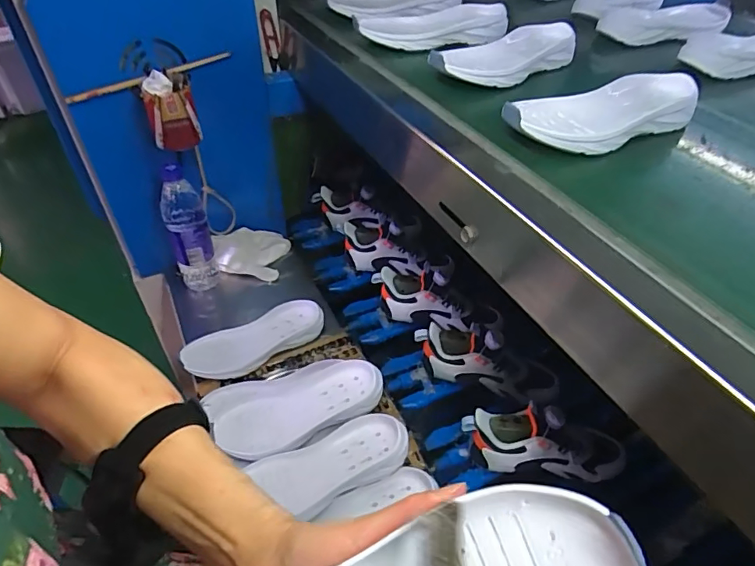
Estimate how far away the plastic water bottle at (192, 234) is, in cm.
80.3
